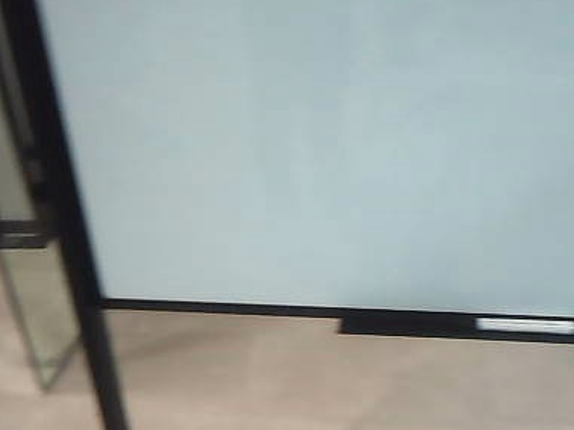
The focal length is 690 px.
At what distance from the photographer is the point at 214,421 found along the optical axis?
162.0cm

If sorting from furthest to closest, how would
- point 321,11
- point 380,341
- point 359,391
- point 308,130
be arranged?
point 380,341 → point 359,391 → point 308,130 → point 321,11

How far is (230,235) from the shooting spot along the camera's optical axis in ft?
2.603

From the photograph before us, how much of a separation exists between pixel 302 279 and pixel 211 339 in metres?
1.146

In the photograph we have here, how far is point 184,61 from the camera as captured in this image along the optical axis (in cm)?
70.2

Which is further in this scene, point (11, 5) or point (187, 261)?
point (187, 261)

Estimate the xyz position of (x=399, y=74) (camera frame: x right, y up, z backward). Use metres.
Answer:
(0.109, 0.135, -0.678)

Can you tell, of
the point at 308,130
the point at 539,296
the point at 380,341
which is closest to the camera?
the point at 308,130

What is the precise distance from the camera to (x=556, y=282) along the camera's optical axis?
0.764m

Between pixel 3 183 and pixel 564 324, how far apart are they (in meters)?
1.252

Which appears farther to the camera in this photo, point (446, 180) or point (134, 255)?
point (134, 255)

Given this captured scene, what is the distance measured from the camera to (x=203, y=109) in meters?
0.724

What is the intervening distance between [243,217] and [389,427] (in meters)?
0.968

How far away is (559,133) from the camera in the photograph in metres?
0.684

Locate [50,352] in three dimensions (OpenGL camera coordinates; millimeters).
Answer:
(-624, -363, -1813)

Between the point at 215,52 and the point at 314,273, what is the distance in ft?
0.892

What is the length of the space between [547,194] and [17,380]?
5.024 ft

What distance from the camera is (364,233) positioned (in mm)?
768

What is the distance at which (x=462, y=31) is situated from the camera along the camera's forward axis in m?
0.651

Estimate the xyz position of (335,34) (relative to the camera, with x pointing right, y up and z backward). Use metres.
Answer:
(0.046, 0.171, -0.668)

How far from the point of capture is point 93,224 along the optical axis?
81.2 cm

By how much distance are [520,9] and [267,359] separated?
1.331 metres
